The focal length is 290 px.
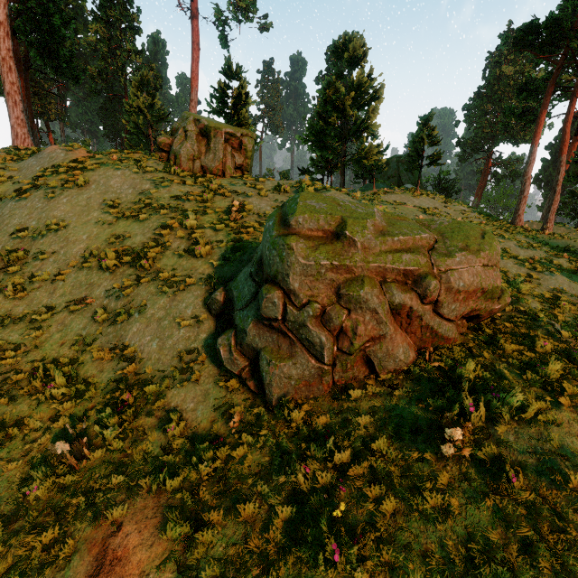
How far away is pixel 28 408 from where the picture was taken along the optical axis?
19.6ft

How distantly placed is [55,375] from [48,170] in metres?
9.24

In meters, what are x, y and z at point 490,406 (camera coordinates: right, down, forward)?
(3.24, 1.89, 4.63)

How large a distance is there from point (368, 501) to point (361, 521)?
26cm

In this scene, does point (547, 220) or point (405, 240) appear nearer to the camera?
point (405, 240)

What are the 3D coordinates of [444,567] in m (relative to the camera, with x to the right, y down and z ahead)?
(1.90, 3.40, 3.53)

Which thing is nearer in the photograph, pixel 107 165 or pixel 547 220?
pixel 107 165

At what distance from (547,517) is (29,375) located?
31.5 feet

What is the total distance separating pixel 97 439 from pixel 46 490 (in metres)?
0.93

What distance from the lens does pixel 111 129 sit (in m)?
65.4

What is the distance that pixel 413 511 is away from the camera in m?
4.03

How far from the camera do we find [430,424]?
4859 millimetres

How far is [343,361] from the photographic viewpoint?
210 inches

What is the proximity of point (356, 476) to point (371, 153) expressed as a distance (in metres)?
19.8

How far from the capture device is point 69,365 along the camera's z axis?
21.8ft

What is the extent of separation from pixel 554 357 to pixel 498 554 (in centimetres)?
407

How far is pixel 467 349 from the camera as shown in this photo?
5.84 meters

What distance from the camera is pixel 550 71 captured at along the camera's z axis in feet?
80.7

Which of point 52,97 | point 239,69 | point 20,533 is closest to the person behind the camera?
point 20,533

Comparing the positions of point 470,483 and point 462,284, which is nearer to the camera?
point 470,483

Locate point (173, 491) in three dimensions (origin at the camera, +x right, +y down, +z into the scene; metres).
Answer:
(-1.82, 3.20, 4.56)

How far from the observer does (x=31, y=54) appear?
22984mm

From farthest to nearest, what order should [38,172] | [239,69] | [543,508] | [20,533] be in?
[239,69]
[38,172]
[20,533]
[543,508]
